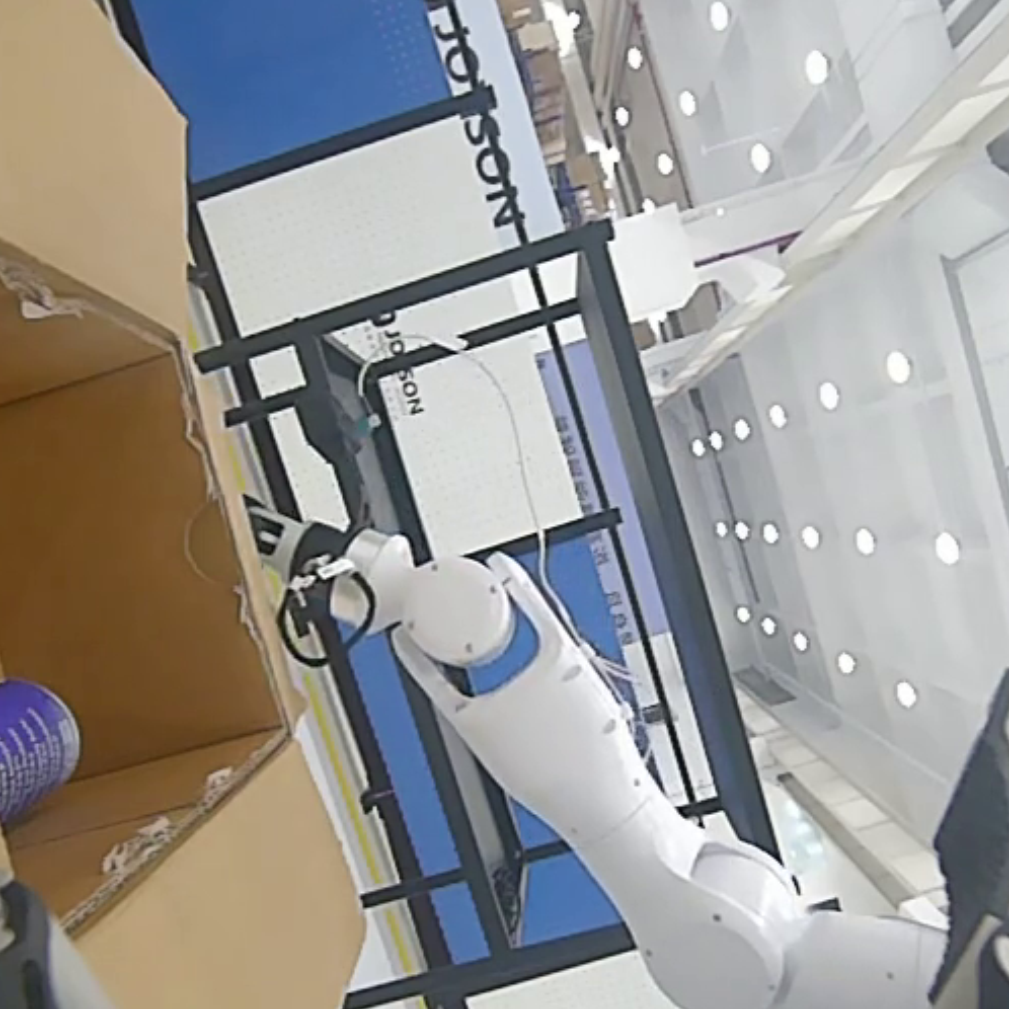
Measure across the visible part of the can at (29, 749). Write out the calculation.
Actual size: about 5.8 cm
Endpoints: (5, 679), (45, 796)
Apparent size = sqrt((45 - 5)^2 + (796 - 679)^2) = 124 px
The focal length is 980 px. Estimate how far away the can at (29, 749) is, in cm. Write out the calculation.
Depth = focal length * actual size / apparent size = 980 * 5.8 / 124 = 45.8 cm
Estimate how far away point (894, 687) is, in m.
6.179
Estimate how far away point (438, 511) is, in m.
3.329
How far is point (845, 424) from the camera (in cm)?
600.4
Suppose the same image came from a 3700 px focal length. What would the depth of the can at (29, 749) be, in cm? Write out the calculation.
Depth = focal length * actual size / apparent size = 3700 * 5.8 / 124 = 173.1 cm
